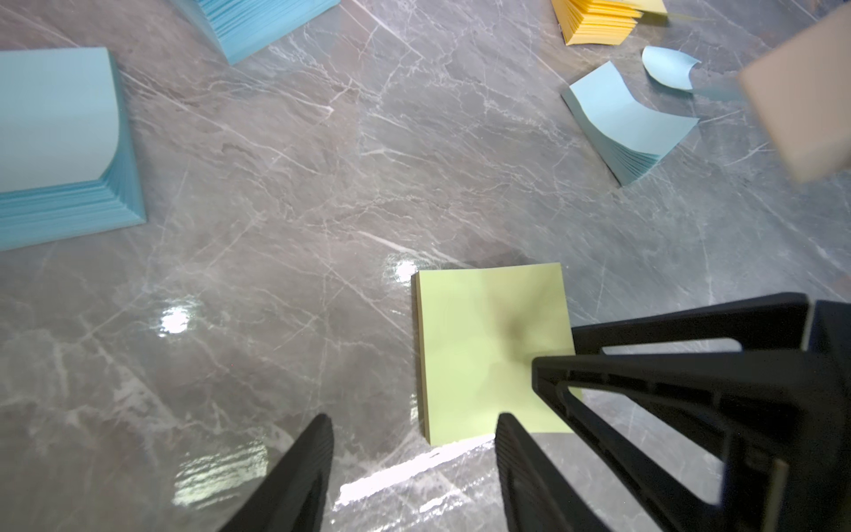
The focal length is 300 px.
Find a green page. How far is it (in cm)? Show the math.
Location: (494, 320)
Edges: (420, 358), (574, 349)
Apparent span = sqrt((574 - 420)^2 + (358 - 349)^2) = 154 px
True span ≈ 7.9 cm
Distance from the camera = focal length * true span / apparent span = 300 * 7.9 / 154 = 15.4 cm
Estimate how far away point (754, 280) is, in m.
0.233
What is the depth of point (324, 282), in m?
0.146
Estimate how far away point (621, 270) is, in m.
0.198
